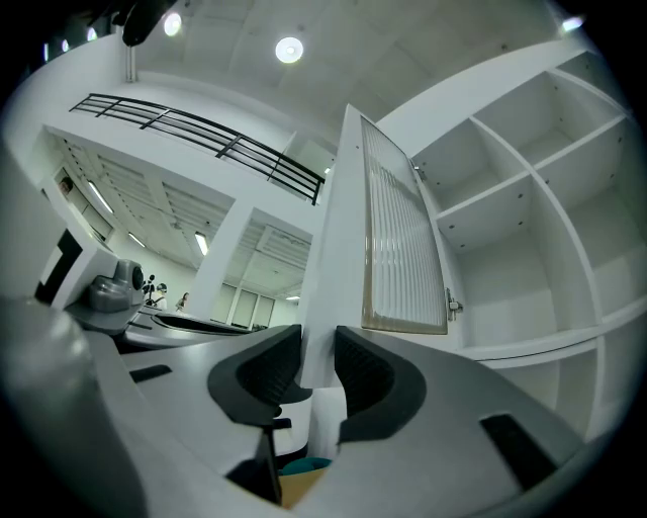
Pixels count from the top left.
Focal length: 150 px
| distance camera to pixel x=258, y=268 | 3588mm. |
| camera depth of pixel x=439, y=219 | 317mm. |
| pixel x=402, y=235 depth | 211mm. |
